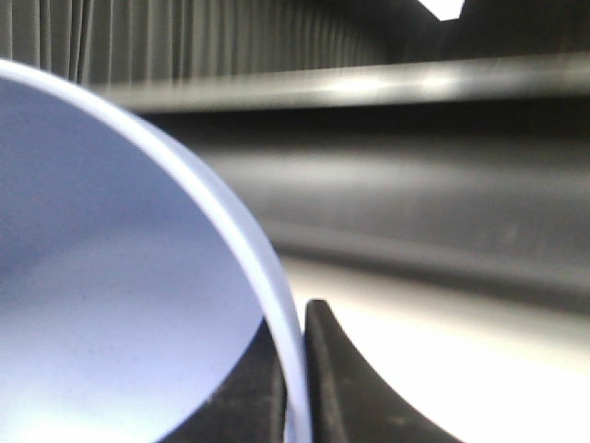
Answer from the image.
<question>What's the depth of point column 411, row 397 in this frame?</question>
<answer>351 mm</answer>
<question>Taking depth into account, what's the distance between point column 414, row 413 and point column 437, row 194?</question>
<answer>254 mm</answer>
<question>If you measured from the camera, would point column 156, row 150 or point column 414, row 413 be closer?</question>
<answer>point column 414, row 413</answer>
